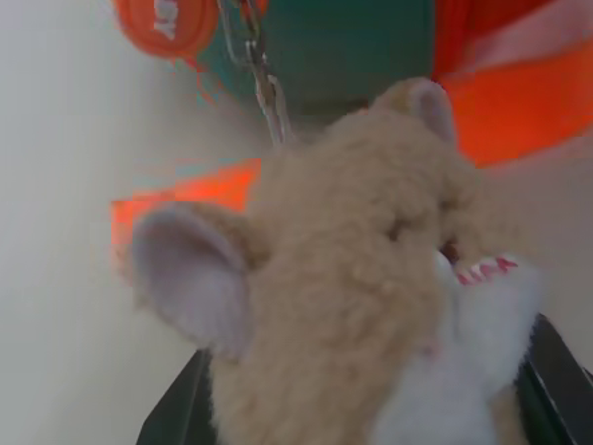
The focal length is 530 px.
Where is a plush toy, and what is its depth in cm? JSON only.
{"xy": [384, 385], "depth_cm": 5.9}
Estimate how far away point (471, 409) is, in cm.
5.8
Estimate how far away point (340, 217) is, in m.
0.067
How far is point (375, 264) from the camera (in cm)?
6.3
